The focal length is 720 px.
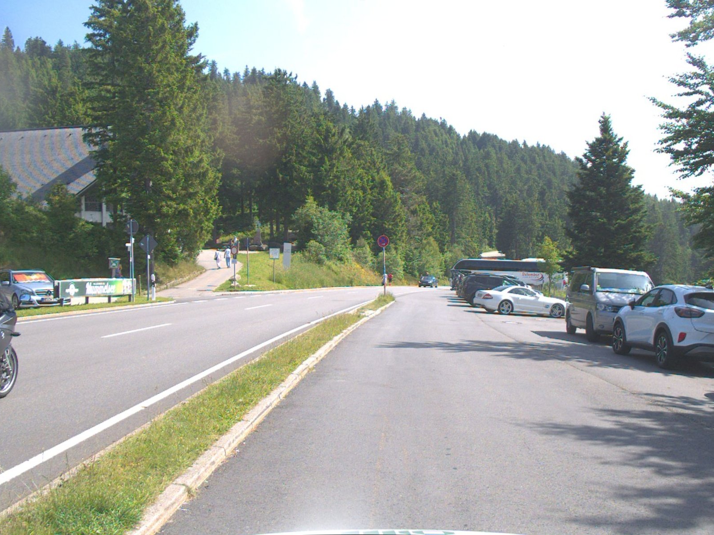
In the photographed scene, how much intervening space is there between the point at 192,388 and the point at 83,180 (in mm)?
67830

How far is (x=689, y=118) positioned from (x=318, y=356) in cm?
1182

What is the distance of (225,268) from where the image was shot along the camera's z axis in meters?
62.1

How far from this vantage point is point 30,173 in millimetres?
73938

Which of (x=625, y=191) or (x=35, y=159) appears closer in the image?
(x=625, y=191)

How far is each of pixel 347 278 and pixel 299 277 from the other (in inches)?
700

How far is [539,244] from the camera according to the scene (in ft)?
174

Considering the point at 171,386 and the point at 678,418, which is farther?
the point at 171,386

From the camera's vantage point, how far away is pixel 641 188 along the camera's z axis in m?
44.8

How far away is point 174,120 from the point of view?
45395 mm

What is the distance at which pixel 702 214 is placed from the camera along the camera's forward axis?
19319 mm

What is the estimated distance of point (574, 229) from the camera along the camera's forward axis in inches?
1863

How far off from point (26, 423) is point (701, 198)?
60.1 feet

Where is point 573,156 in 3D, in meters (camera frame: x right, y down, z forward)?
(13.95, -6.85, 46.34)

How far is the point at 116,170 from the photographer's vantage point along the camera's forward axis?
5871 cm

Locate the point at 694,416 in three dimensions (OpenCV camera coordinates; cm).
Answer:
(369, 155, 788)

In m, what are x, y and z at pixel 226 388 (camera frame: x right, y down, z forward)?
(-1.49, 1.32, 8.29)

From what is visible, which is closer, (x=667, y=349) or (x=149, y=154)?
(x=667, y=349)

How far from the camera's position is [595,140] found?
46203 millimetres

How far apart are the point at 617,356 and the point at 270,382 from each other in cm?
892

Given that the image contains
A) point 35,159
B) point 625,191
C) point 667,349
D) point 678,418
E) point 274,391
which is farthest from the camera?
point 35,159

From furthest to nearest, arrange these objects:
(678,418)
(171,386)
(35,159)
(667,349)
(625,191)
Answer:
(35,159) > (625,191) > (667,349) > (171,386) > (678,418)

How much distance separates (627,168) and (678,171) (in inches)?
1106
